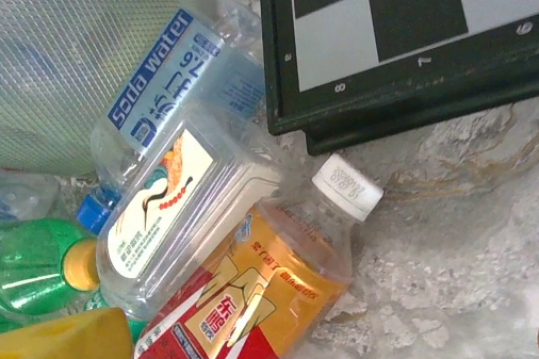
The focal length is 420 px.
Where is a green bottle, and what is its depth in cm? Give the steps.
Pixel: (43, 259)
Endpoints: (44, 218), (44, 313)
Apparent span = 313 - 218 = 95 px
Physical span ≈ 5.9 cm
Distance = focal length × physical span / apparent span = 420 × 5.9 / 95 = 26.1 cm
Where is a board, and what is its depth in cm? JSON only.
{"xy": [409, 19], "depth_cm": 18.3}
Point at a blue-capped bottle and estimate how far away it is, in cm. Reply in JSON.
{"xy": [206, 56], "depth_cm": 22.0}
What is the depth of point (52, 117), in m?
0.274
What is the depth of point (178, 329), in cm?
17.8
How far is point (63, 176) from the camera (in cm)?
33.9
